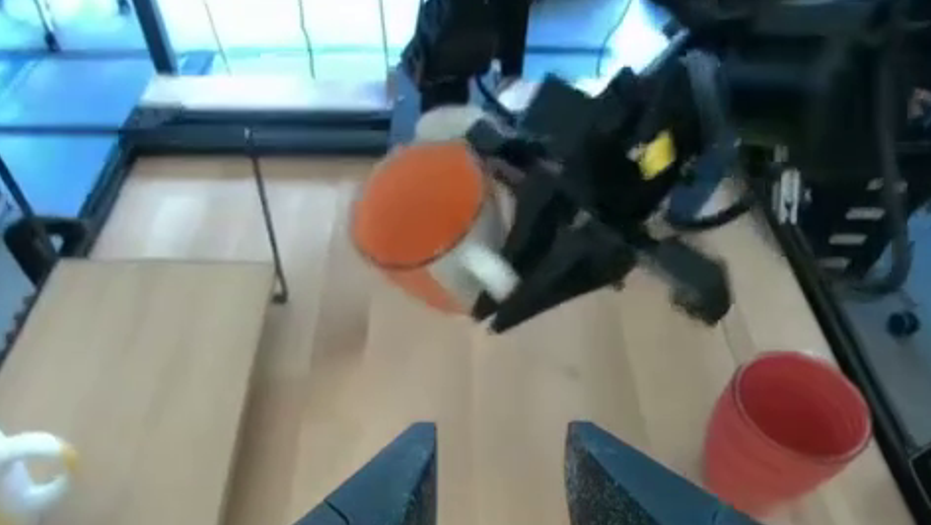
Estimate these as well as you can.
Q: If the arm carries something sideways from the orange mug @ column 427, row 218 to the red mug @ column 791, row 419, which direction does it move across the picture, right or left?
A: right
Q: If the picture were rotated 90 degrees to the left, would the red mug @ column 791, row 419 sit below or above the white handle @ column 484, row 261?
A: above
Q: Trimming the image upward from its lower edge, which of the red mug @ column 791, row 419 or the white handle is the last to be trimmed off?
A: the white handle
